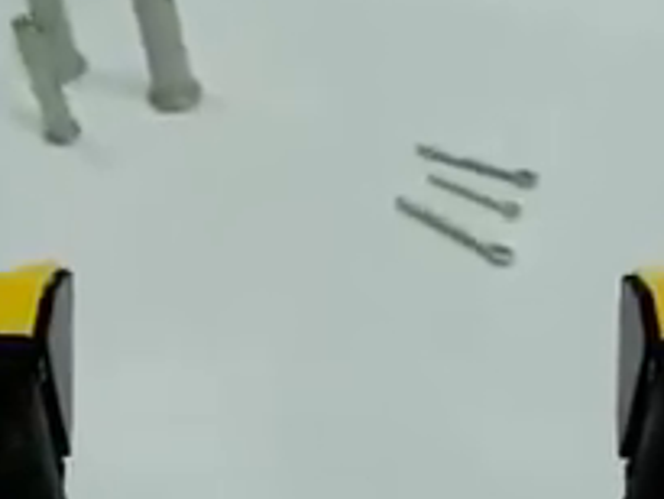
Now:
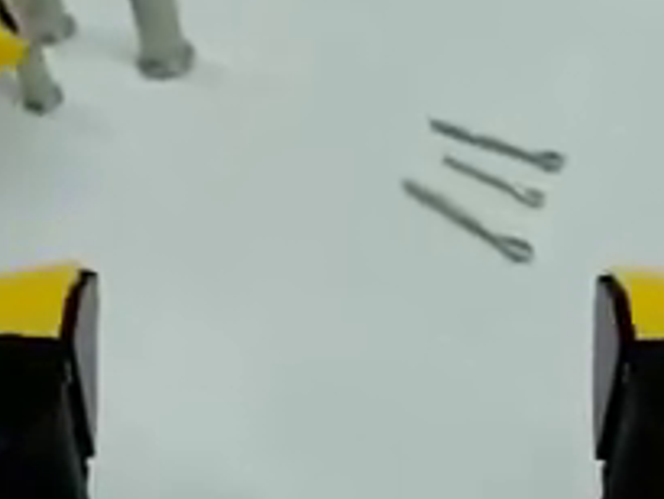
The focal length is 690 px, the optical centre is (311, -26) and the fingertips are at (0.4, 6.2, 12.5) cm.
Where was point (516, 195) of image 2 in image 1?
[496, 208]
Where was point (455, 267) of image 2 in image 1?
[441, 277]
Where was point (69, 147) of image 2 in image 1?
[84, 175]
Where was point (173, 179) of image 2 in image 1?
[184, 201]
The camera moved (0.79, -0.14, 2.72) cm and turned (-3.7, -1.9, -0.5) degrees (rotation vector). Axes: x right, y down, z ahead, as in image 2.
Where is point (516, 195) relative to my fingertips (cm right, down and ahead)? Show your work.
Match in image 1: (496, 208)
Lens distortion: too large to triangulate
Depth ≈ 21.7 cm
Right of the camera ≈ 6.9 cm
Down from the camera ≈ 7.4 cm
From the fingertips = (right, down, depth) − fingertips = (6.9, 7.4, 21.7) − (0.4, 6.2, 12.5) = (6.5, 1.2, 9.2) cm
Between the fingers? no
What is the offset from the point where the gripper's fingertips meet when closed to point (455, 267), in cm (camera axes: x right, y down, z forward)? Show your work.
Match in image 1: (441, 277)
Lens distortion: large, but it mostly cancels out here
Without the rotation = (441, 277) rotated by (3.7, 1.9, 0.5) degrees = (459, 228)
Disparity in y = 228 − 267 = -39 px
Pixels from centre = 228 − (-26) = 254 px
Depth = (focal length × move down − pixels from centre × move ahead) ÷ disparity = (690 × (-0.14) − 254 × 2.72) ÷ (-39) = (-96.6 − 690.88) ÷ (-39) = -787.48 ÷ (-39) = 20.2 cm
Right of the camera ≈ 4.6 cm
Down from the camera ≈ 9.3 cm
From the fingertips = (right, down, depth) − fingertips = (4.6, 9.3, 20.2) − (0.4, 6.2, 12.5) = (4.2, 3.1, 7.7) cm
Between the fingers? no
